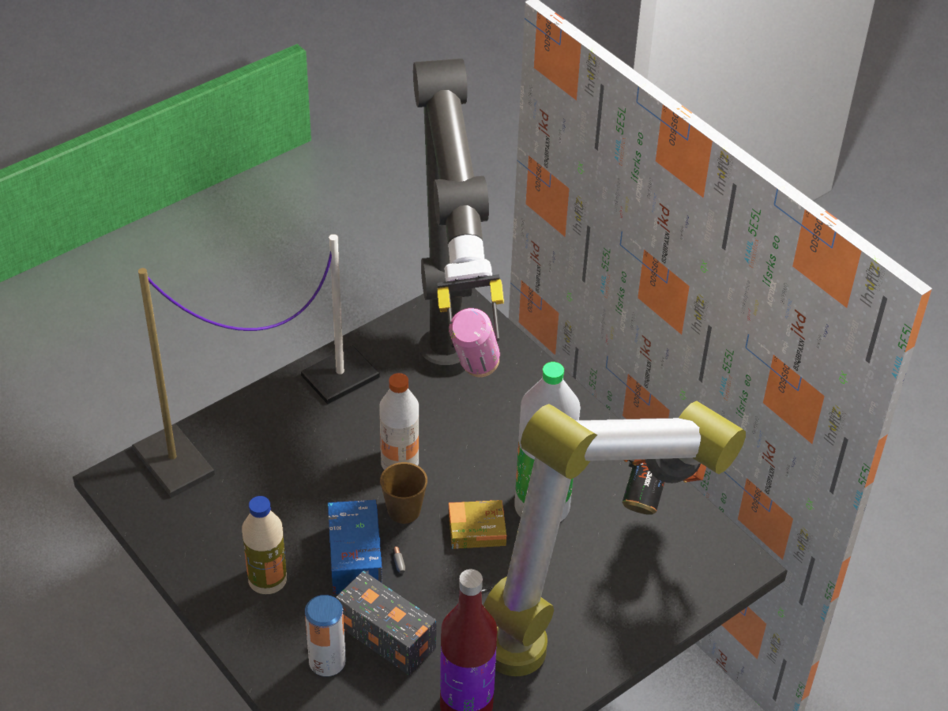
[INFO] depth difference (the surface at x=291, y=459 farther than the can at x=325, y=635) (m): 0.36
[INFO] Euclidean the bottle at x=264, y=547–the can at x=325, y=635 (m): 0.18
[INFO] camera range to the jar at x=475, y=342 (m): 2.40
[INFO] estimated depth of the bottle at x=264, y=547 (m): 2.47
[INFO] depth to the surface at x=427, y=118 (m): 2.61
[INFO] the surface at x=516, y=673 distance from lens (m): 2.46
